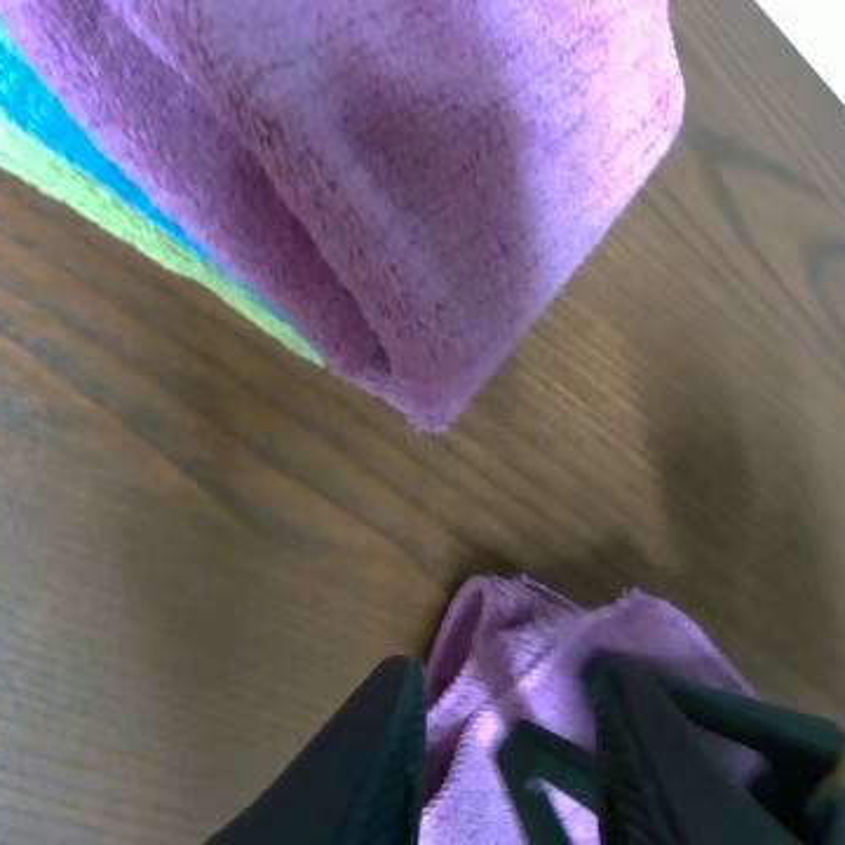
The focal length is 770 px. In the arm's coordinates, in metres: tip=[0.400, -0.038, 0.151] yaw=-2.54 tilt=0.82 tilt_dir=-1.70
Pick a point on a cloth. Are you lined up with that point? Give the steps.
Cloth: at (395, 149)
Going straight down, the gripper lands at: (185, 587)
Gap right in the image ≈ 0.017 m
Gap up in the image ≈ 0.105 m
Image right, in the arm's axes = (cos(yaw), sin(yaw)) = (cos(-2.54), sin(-2.54)) = (-0.824, -0.566)
Image up, in the arm's axes = (-sin(yaw), cos(yaw)) = (0.566, -0.824)
Move = gap right · image right + gap up · image up = 0.017 · (-0.824, -0.566) + 0.105 · (0.566, -0.824) = (0.045, -0.096) m
Target = tip + move = (0.400, -0.038) + (0.045, -0.096) = (0.445, -0.134) m
Length of the move = √(0.045² + (-0.096)²) = 0.106 m
Lined up (within 0.02 m)? 0.106 ≥ 0.02, so no
